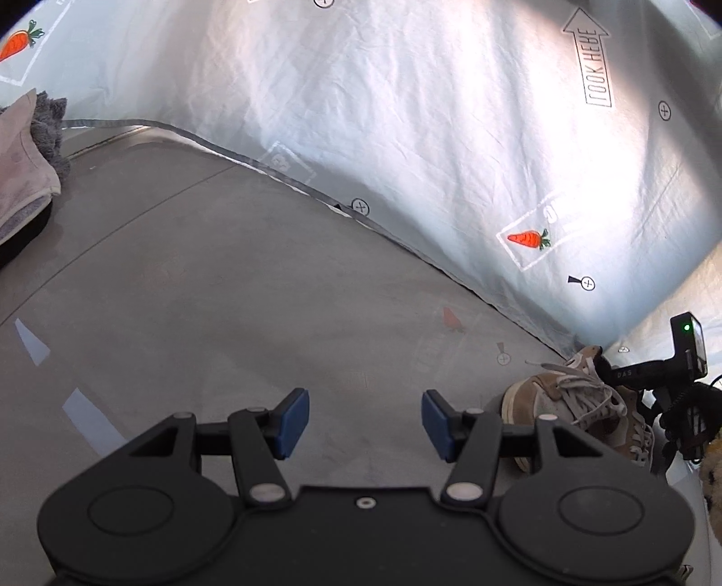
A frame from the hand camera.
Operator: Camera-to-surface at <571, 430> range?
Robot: 0.081 metres.
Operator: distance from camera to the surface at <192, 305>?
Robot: 0.244 metres.
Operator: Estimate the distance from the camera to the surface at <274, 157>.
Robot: 0.430 metres.
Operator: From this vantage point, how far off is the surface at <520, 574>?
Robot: 0.038 metres.
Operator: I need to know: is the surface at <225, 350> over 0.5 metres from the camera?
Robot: No.
